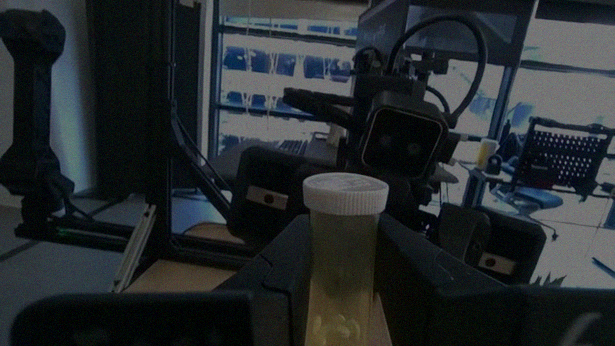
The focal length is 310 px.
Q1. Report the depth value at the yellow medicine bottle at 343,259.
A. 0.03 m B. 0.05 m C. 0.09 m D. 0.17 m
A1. C

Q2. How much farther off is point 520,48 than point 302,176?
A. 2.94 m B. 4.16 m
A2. A

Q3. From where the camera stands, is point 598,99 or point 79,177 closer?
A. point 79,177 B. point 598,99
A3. A

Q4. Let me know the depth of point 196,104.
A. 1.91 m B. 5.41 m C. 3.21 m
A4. C

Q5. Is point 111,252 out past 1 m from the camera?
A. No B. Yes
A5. A

